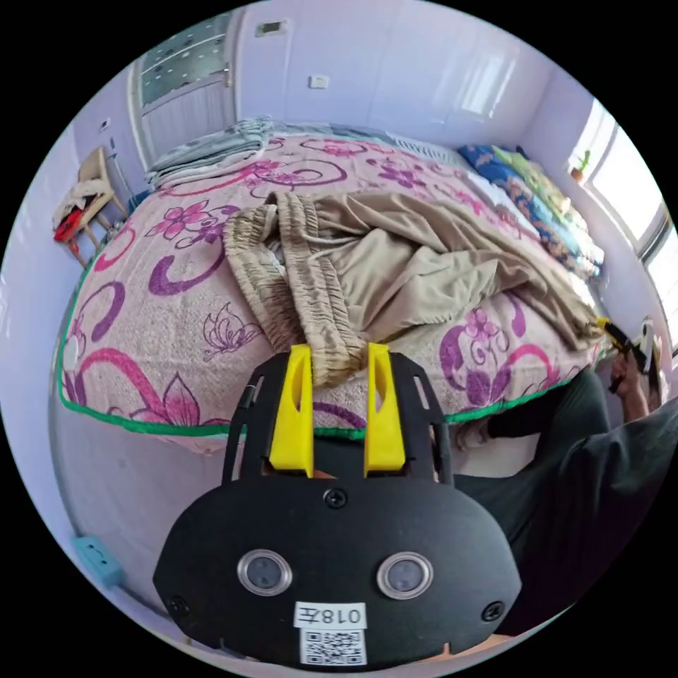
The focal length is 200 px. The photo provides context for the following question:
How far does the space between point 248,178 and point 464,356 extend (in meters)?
0.774

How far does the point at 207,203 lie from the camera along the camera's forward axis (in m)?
0.387

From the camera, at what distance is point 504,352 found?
333 millimetres

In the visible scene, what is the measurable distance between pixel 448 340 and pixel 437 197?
64.9 cm

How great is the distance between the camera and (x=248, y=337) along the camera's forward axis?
0.836 ft

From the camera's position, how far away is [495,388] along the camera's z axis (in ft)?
1.022

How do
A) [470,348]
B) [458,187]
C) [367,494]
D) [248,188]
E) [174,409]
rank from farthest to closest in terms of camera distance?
[458,187] > [248,188] > [470,348] > [174,409] > [367,494]

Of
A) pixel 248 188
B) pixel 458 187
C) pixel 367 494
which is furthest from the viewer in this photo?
pixel 458 187

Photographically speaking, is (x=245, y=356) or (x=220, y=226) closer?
(x=245, y=356)

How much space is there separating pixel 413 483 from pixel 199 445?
469 mm

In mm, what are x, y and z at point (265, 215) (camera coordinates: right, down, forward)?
(-126, -214, 274)

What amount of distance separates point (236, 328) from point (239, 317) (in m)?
0.017

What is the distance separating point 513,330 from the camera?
0.353m

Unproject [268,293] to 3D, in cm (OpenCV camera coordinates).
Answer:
(-10.3, -7.2, 26.3)

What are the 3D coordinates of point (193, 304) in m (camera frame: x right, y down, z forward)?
(-0.231, -0.064, 0.256)

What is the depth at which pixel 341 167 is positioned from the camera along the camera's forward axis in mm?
556

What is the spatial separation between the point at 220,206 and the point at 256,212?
0.245 metres

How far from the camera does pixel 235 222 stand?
0.270m

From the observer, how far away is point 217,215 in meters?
0.362

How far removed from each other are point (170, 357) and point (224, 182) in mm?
587

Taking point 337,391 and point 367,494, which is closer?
point 367,494

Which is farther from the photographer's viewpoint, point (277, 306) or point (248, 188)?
point (248, 188)

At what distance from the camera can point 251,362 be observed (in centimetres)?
24.8
